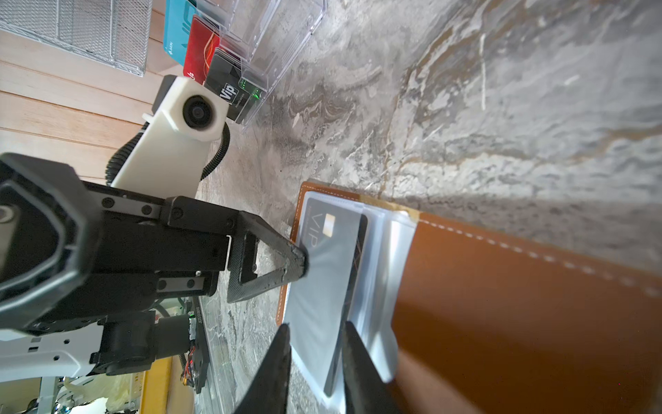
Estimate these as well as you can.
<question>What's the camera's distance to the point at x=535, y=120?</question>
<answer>0.069 m</answer>
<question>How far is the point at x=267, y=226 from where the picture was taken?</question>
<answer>0.169 m</answer>
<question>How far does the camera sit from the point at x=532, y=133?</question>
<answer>0.070 m</answer>
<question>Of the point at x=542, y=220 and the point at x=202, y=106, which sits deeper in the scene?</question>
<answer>the point at x=202, y=106</answer>
